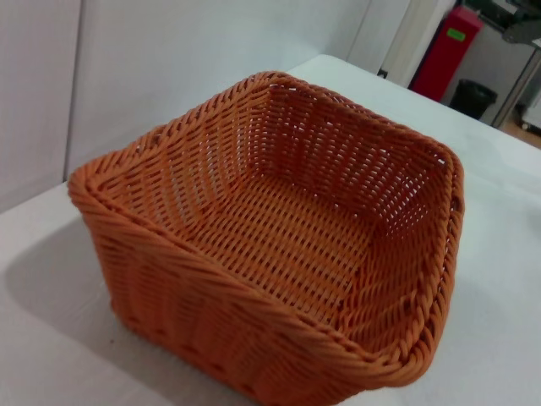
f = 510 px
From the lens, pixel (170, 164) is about fourteen inches away.
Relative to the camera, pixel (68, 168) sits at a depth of sixteen inches.
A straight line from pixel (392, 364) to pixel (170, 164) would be eight inches long.
